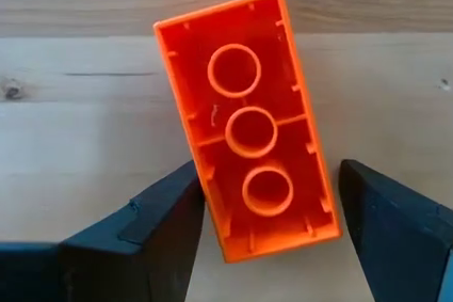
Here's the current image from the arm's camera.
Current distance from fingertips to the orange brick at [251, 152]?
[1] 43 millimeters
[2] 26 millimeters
2
